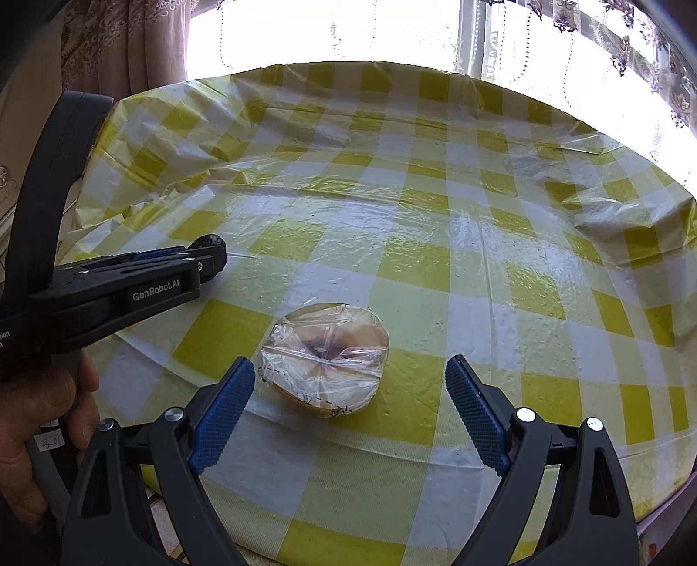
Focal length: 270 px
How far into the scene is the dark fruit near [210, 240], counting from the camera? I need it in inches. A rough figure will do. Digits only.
7
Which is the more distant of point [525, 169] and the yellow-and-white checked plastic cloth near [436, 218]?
point [525, 169]
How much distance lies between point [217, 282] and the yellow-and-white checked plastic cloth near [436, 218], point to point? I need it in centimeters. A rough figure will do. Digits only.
22
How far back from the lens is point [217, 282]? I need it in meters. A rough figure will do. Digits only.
0.20
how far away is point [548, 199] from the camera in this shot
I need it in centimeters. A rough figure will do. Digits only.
31
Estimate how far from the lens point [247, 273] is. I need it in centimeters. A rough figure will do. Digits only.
20
